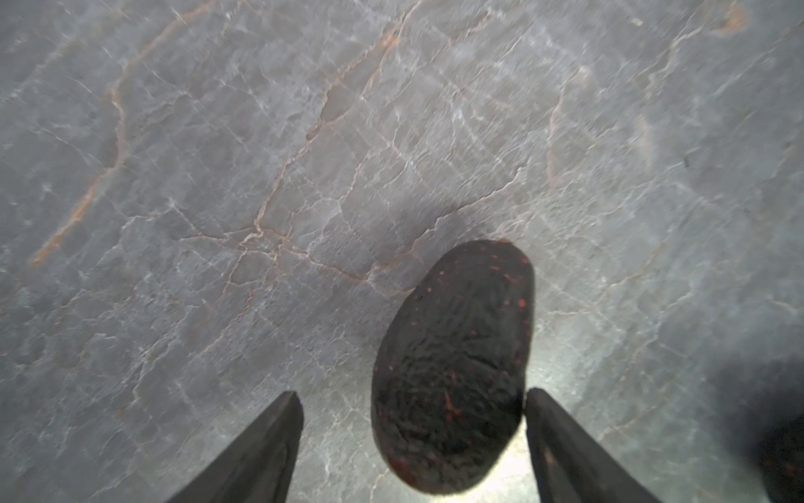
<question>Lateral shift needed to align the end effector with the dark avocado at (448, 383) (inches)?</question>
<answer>Right by 0.6 inches.</answer>
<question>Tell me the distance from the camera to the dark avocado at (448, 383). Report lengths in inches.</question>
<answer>3.6 inches.</answer>
